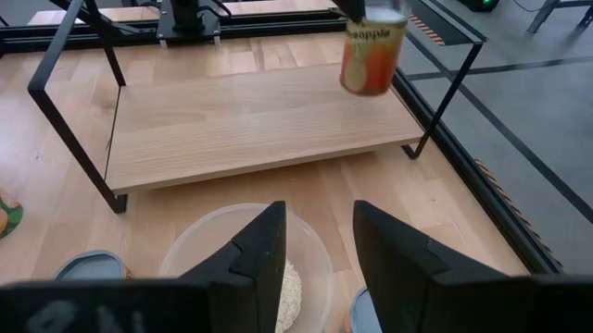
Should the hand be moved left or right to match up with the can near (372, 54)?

Right, that's it.

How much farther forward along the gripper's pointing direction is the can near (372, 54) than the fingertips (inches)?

It's 10.4in.

